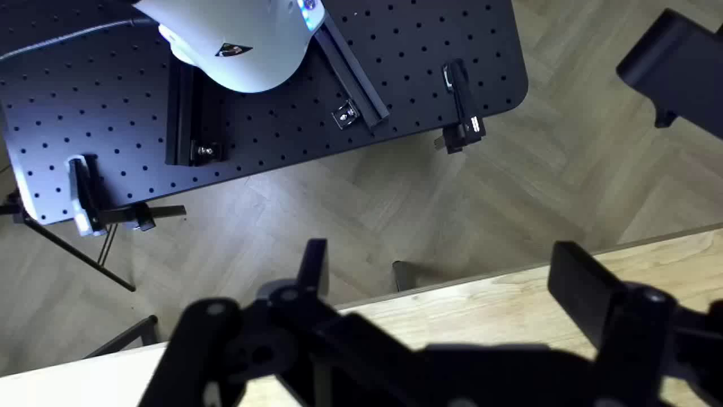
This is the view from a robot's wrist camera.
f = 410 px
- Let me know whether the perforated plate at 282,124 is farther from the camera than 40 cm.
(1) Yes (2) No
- 1
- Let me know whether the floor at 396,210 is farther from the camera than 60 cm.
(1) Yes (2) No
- 1
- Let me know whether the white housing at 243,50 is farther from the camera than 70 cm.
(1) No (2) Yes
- 1
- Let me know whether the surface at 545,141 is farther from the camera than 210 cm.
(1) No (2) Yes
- 1
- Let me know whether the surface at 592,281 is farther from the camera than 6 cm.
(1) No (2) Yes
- 2
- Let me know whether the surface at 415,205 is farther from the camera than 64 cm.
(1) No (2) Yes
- 2
